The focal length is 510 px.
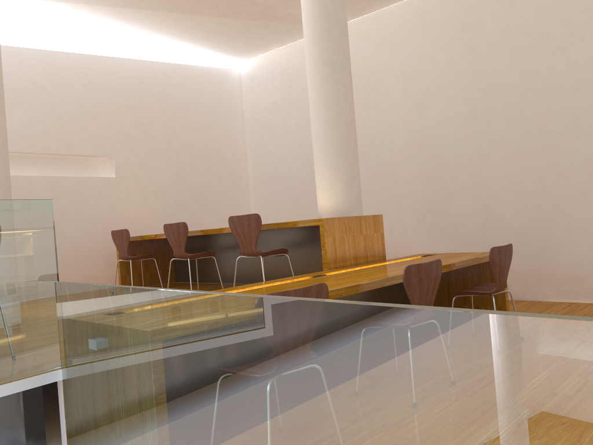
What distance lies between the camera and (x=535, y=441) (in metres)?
0.74

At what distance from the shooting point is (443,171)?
5.82m

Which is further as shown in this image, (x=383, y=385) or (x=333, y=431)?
(x=333, y=431)

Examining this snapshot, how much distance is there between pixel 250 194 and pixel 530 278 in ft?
14.3

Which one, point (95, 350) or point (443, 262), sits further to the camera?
point (443, 262)

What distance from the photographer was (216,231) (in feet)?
15.2

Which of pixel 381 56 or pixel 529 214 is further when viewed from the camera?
pixel 381 56

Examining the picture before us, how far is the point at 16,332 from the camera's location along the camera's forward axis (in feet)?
7.21

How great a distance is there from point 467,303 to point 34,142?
492cm

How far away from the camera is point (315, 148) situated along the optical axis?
4.83m

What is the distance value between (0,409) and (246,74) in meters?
6.53

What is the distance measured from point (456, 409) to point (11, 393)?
2014 mm

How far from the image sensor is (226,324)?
51.8 inches

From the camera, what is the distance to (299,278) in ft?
10.8

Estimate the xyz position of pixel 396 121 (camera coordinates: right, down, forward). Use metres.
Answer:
(1.21, -1.22, 6.21)

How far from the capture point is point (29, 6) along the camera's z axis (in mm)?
5654

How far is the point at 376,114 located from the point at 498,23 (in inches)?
67.2

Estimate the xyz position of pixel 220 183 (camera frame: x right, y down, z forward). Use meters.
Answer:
(-1.13, -0.58, 7.71)

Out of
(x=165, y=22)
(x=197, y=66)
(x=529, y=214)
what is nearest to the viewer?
(x=529, y=214)

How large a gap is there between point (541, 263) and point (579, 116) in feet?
4.79

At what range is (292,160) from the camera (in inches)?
293

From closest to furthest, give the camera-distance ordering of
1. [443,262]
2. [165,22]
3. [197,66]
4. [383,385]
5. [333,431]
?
1. [383,385]
2. [333,431]
3. [443,262]
4. [165,22]
5. [197,66]

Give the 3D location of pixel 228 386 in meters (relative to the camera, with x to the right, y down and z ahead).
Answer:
(-0.18, 0.42, 1.32)
